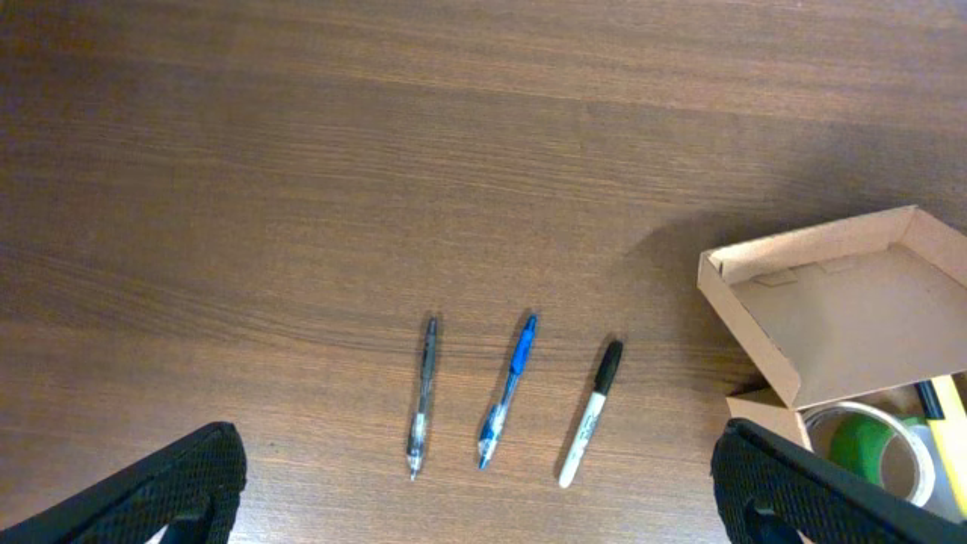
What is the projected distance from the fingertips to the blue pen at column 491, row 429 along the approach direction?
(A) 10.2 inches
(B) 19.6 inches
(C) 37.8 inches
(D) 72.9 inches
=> A
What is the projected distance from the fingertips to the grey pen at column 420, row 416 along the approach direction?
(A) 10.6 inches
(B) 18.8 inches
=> A
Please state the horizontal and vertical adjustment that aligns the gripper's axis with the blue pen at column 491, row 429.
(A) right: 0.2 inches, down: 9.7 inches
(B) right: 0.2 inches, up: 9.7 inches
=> A
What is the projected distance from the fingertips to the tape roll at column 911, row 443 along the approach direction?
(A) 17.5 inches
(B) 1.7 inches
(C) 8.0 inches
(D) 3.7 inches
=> C
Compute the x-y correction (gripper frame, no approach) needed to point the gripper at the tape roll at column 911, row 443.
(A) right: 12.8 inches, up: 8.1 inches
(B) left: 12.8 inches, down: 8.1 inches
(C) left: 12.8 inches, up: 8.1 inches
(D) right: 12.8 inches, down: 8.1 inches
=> D
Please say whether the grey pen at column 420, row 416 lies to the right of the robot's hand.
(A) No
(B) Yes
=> A
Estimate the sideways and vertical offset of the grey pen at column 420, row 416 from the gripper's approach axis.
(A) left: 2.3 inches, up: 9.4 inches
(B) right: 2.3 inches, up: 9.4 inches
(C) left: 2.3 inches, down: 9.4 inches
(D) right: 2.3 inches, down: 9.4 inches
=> C
